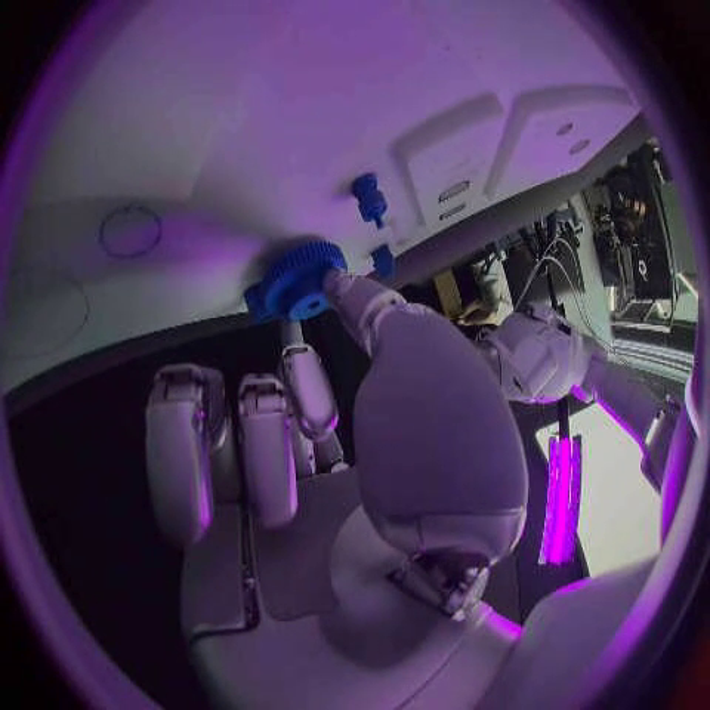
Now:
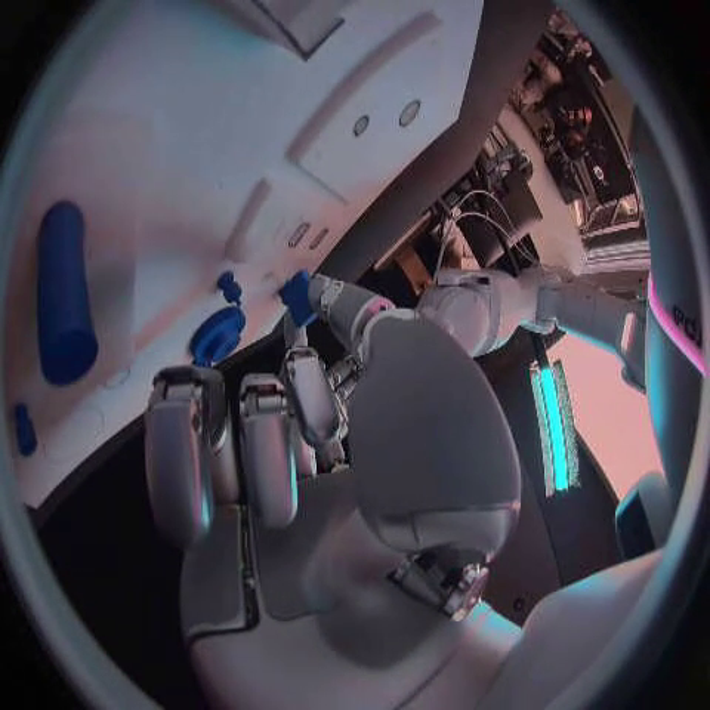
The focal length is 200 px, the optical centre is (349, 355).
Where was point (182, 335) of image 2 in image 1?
[266, 230]
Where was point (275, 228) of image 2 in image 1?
[455, 163]
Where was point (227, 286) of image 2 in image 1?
[371, 191]
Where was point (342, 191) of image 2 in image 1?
[501, 176]
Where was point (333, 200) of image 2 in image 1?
[489, 179]
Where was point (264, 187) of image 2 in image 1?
[489, 105]
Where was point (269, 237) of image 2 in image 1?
[444, 168]
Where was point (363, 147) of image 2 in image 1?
[544, 147]
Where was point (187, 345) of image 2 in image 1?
[260, 254]
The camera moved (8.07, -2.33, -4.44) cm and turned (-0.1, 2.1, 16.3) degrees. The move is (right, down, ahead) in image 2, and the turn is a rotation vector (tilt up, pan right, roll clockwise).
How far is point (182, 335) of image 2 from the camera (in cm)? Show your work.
Match in image 1: (266, 230)
Lens distortion: too large to triangulate
Depth by eye ≈ 13.2 cm
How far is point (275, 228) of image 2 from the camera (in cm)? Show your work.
Match in image 1: (455, 163)
Lens distortion: too large to triangulate
Depth by eye ≈ 12.5 cm
